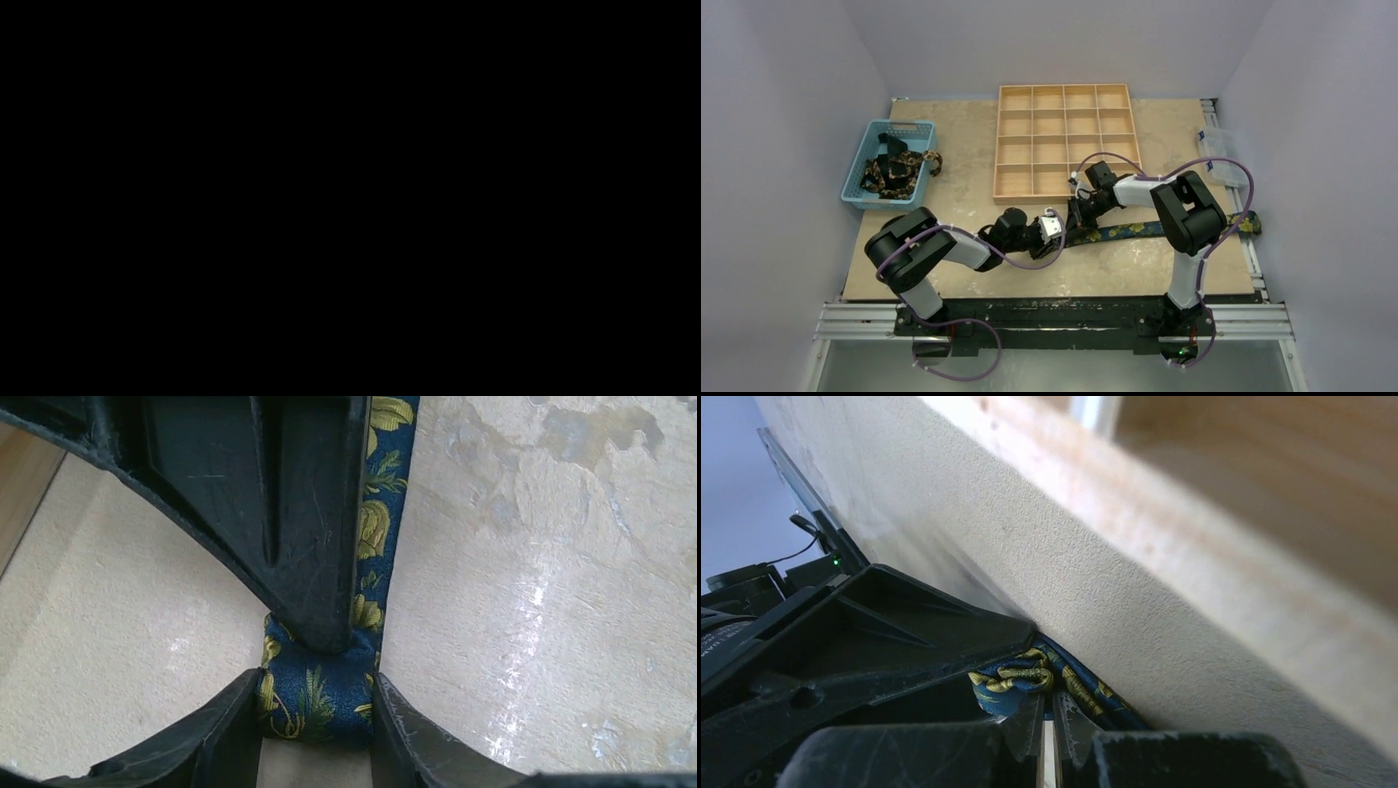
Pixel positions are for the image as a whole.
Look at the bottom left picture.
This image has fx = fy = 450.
How close are the fingertips to the small roll at (318,705), distance-wise?
~1.8 cm

